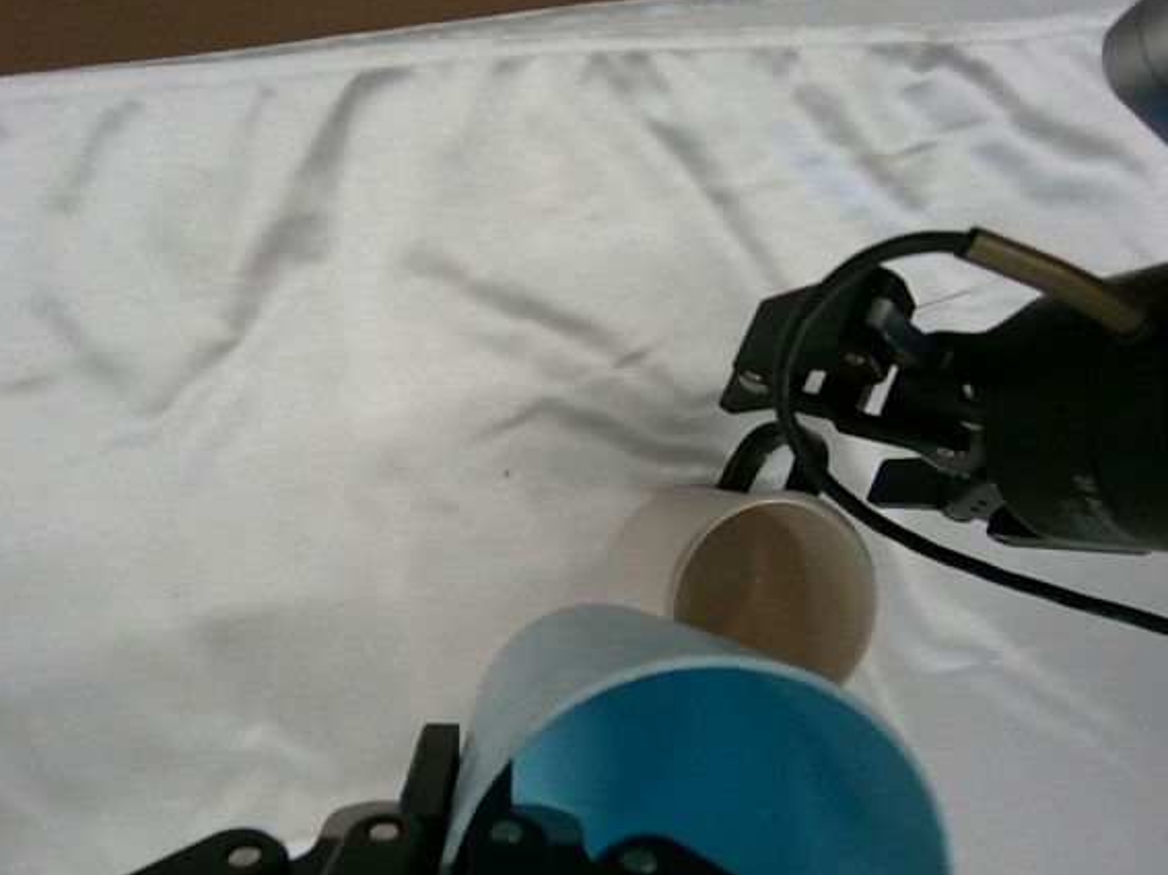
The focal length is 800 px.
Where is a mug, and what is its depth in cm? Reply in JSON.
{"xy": [757, 587], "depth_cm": 39.0}
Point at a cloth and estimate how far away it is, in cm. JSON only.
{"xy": [260, 404], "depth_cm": 35.1}
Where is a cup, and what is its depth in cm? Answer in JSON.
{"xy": [715, 812], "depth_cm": 18.6}
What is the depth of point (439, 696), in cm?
37.9
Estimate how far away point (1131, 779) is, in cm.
47.0
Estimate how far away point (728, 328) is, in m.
0.396
